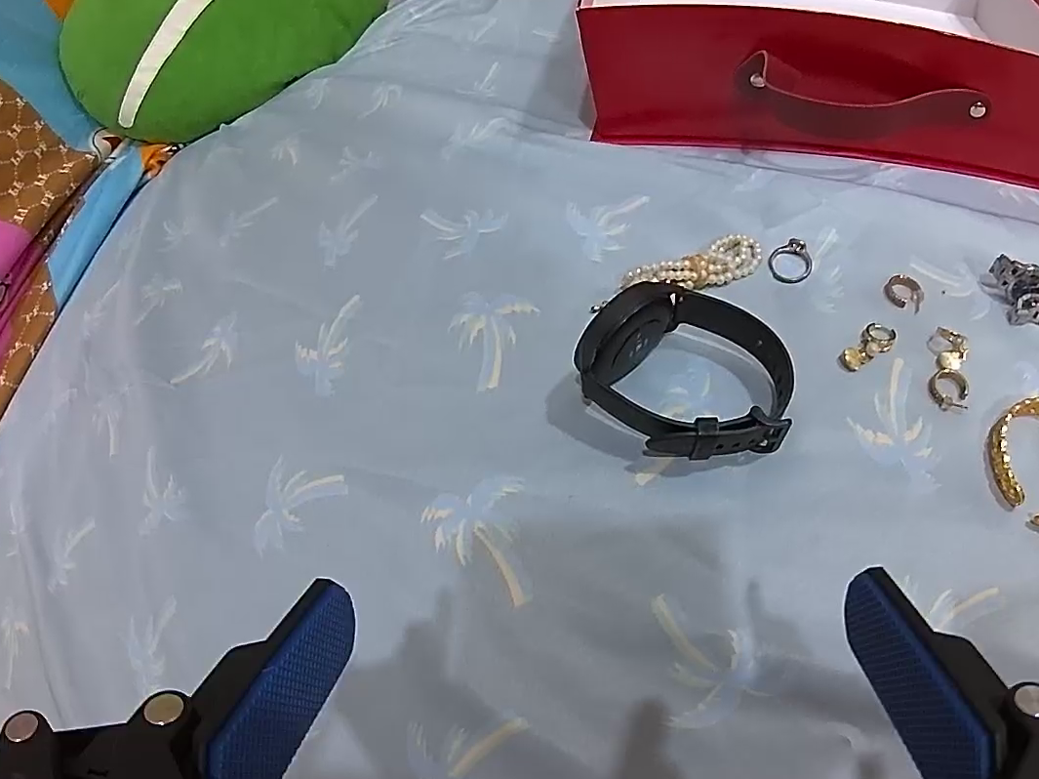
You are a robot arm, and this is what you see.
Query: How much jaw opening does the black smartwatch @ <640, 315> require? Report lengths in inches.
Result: 3.3 in
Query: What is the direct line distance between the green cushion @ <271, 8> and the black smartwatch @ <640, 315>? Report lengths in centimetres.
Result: 54.6 cm
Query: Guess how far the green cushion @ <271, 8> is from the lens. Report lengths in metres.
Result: 0.444 m
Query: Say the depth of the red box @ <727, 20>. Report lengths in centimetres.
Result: 25.7 cm
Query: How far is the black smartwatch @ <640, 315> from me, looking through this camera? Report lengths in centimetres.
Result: 22.1 cm
